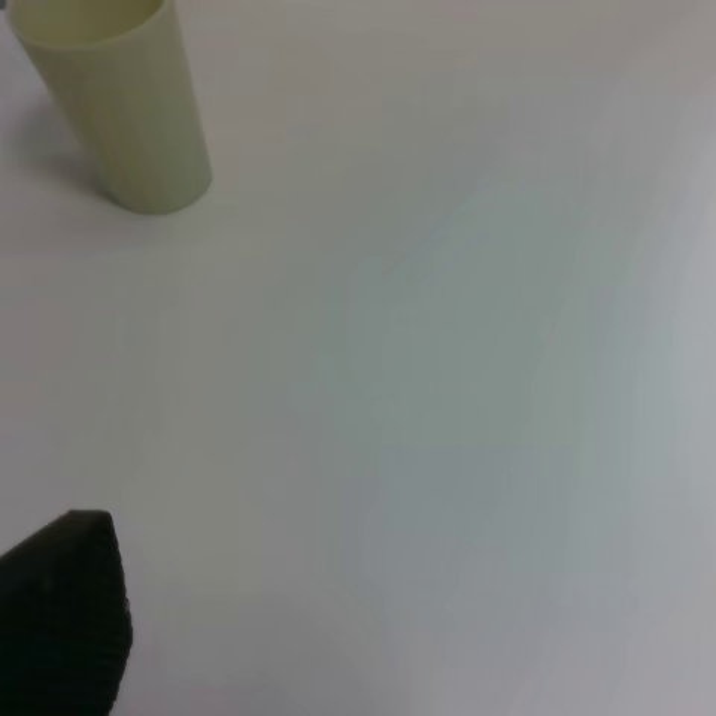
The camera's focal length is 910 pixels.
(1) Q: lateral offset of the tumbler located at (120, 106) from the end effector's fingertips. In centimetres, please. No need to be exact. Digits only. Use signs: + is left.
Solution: 13
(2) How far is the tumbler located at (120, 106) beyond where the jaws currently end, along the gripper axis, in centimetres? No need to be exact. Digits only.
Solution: 27
